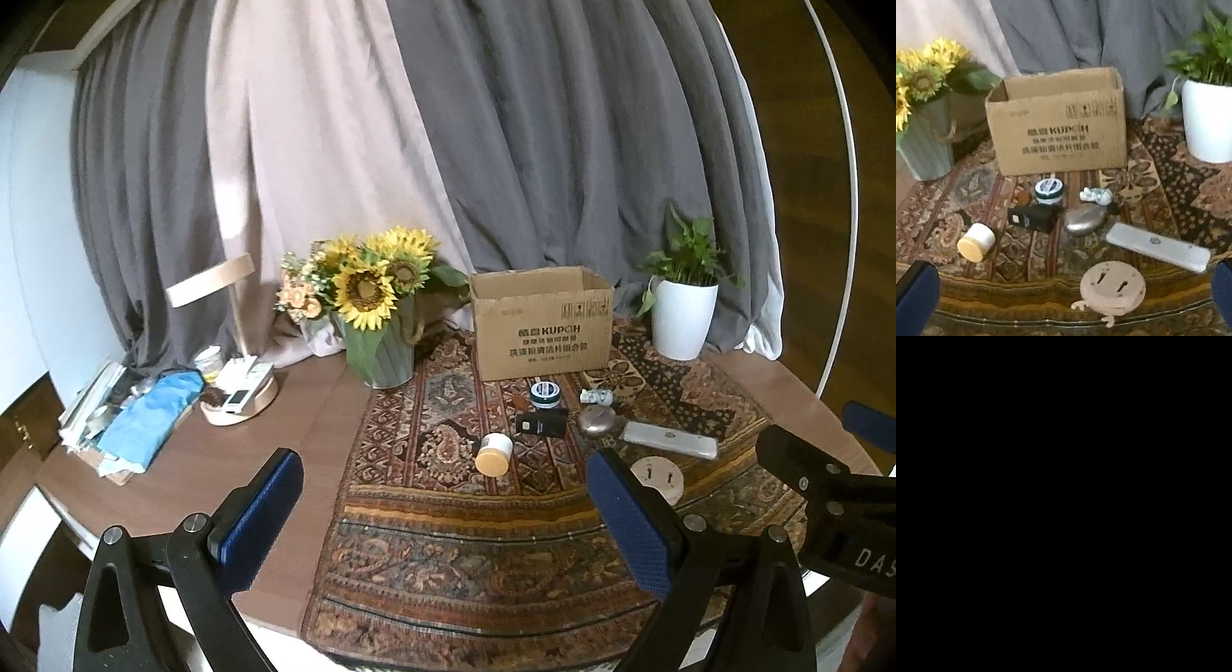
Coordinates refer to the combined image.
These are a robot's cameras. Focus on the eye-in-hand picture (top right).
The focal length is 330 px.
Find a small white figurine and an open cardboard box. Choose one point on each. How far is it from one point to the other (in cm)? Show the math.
Small white figurine: at (1095, 196), depth ≈ 49.3 cm
Open cardboard box: at (1059, 129), depth ≈ 53.8 cm
Difference in the image plane ≈ 11.9 cm
Depth difference = 53.8 - 49.3 = 4.5 cm
Distance = √(difference in the image plane² + depth difference²) = √(11.9² + 4.5²) = 12.7 cm
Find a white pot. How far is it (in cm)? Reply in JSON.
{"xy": [1215, 114], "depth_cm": 51.0}
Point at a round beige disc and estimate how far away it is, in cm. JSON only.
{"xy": [1113, 287], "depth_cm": 32.5}
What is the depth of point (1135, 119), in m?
0.716
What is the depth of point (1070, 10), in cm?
58.2
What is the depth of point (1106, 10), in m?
0.607
